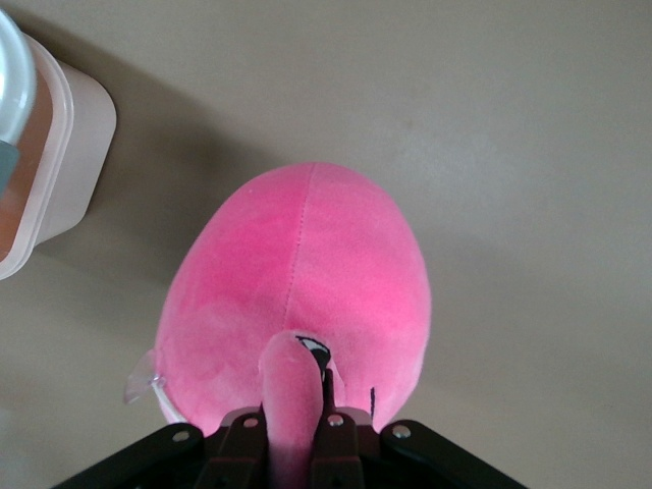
Distance (the translucent pink box seen at [51, 153], point [22, 164]) (millimeters) = 26
point [579, 98] camera depth (millimeters) = 457
excess range of point [573, 307] relative to point [22, 164] (millimeters) = 187
nearer the camera, the translucent pink box seen at [51, 153] or point [529, 450] = translucent pink box seen at [51, 153]
point [529, 450]–point [573, 307] distance (millimeters) = 234
camera depth of point [501, 306] (millimeters) = 525
